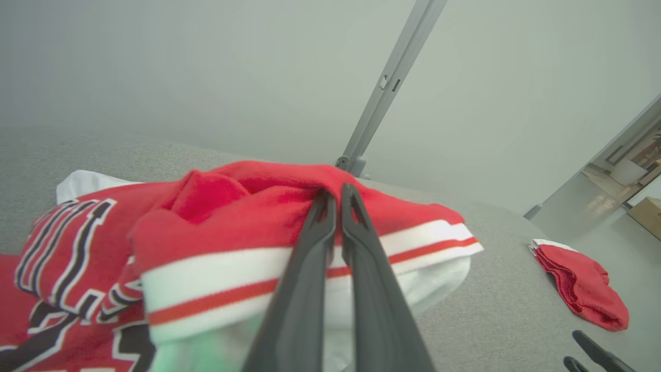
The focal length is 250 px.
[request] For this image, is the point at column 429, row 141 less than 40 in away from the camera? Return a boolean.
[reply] true
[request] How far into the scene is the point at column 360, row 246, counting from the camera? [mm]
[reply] 71 mm
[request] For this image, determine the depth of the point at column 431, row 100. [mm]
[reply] 726 mm
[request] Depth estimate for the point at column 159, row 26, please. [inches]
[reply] 19.4 in
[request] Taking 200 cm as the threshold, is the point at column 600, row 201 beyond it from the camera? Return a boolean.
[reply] true
